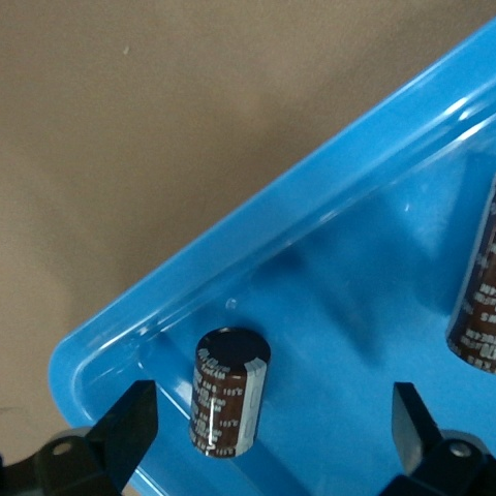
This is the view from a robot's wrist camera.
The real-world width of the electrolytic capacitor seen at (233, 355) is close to 3cm.
